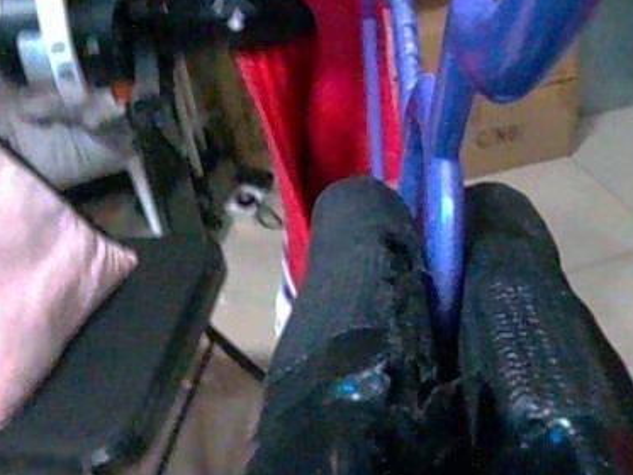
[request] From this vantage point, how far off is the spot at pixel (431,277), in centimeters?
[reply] 7.2 centimeters, roughly.
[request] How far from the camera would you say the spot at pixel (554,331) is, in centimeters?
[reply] The spot at pixel (554,331) sits about 6.2 centimeters away.
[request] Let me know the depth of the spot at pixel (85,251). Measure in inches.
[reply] Roughly 34.6 inches from the viewpoint.
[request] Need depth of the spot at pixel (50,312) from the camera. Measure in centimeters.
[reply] Around 83.8 centimeters.
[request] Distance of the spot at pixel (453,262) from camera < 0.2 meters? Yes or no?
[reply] yes
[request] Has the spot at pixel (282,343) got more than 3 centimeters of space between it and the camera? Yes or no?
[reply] yes
